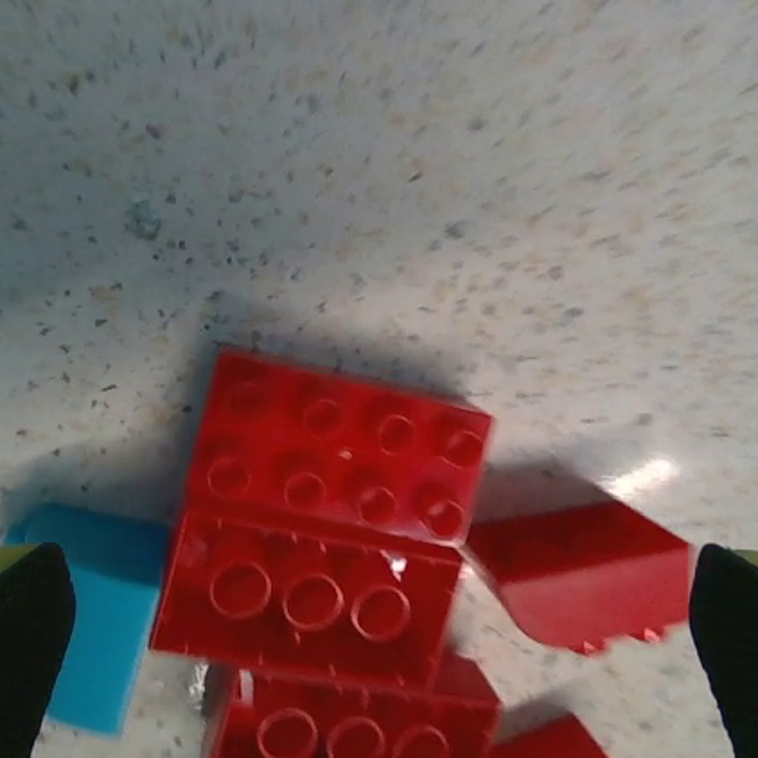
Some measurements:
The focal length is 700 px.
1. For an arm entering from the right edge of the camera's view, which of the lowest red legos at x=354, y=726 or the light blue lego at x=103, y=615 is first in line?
the lowest red legos
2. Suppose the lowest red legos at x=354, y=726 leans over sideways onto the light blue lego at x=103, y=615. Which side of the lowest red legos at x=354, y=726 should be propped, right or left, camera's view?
left
